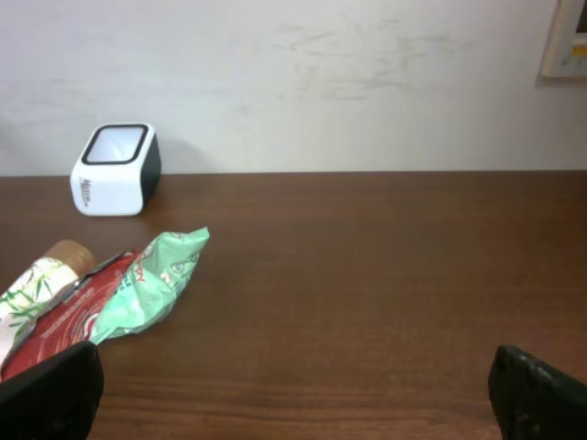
So how far away from us is the surface at 257,402 in this picture? Say it as you would aloud.
Answer:
twenty-eight centimetres
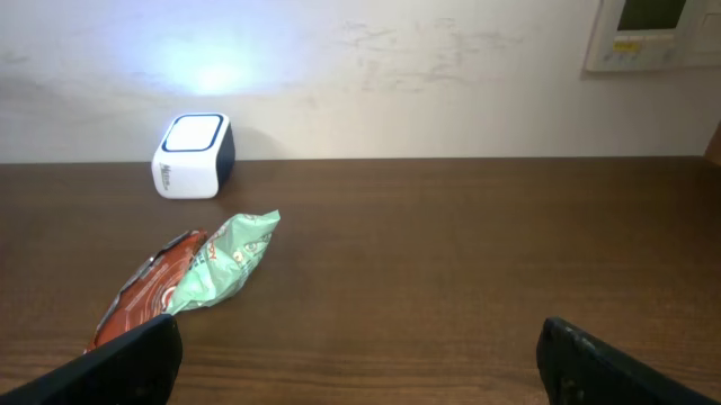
So how far away from us is the surface at 564,196 in this picture? Say it as you would aloud.
Answer:
fifty-one centimetres
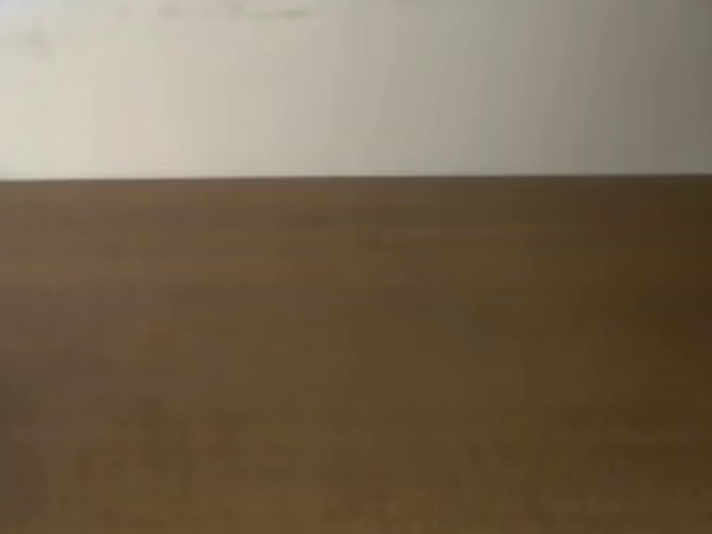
So how far away from us is the surface at 385,402 in this picture? Say it as you would aloud.
Answer:
forty-two centimetres
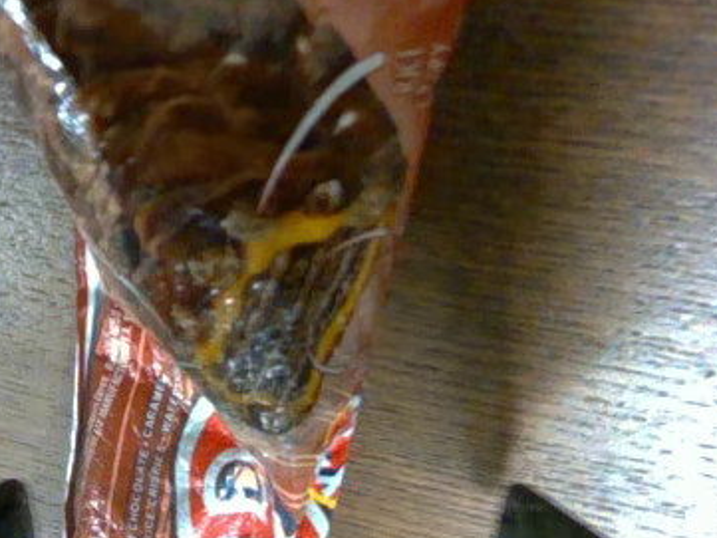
So how far away from us is the surface at 702,169 in this picture? Say it as you would aloud.
Answer:
eight centimetres
